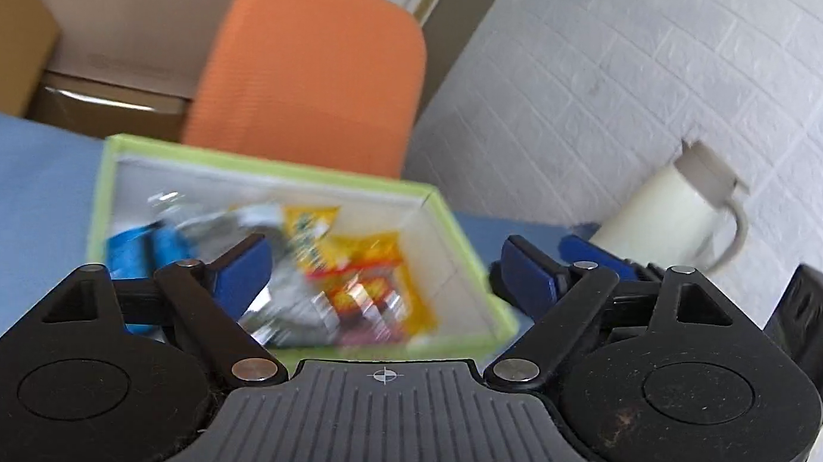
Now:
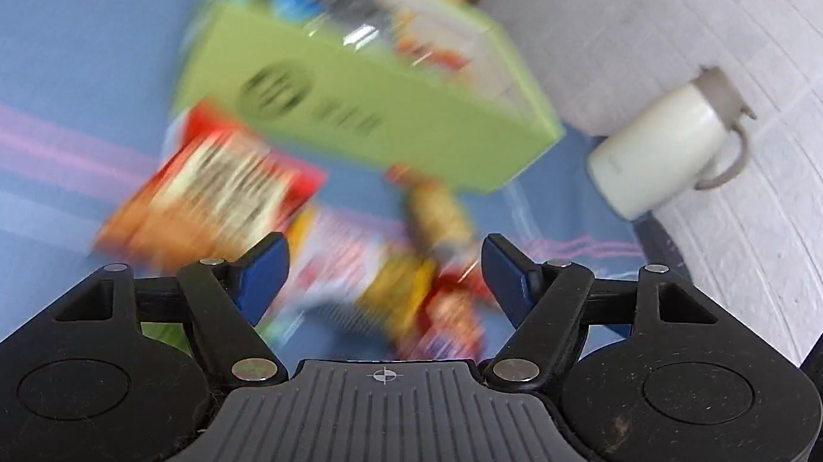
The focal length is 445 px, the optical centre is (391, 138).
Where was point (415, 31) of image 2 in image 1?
[346, 217]
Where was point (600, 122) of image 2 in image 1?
[583, 206]
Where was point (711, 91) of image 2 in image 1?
[695, 173]
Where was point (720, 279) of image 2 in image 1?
hidden
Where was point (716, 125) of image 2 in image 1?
[706, 207]
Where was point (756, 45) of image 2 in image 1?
[739, 95]
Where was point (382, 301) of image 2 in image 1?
out of view
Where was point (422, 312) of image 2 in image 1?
out of view
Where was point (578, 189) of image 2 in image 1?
hidden
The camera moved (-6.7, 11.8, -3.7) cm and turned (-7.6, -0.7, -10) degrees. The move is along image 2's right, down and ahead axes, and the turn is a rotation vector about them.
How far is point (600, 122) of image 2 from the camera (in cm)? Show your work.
Match in image 1: (583, 206)
Lens distortion: too large to triangulate
Estimated depth ≈ 79.8 cm
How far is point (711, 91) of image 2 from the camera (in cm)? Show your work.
Match in image 1: (695, 173)
Lens distortion: too large to triangulate
Estimated depth ≈ 51.2 cm
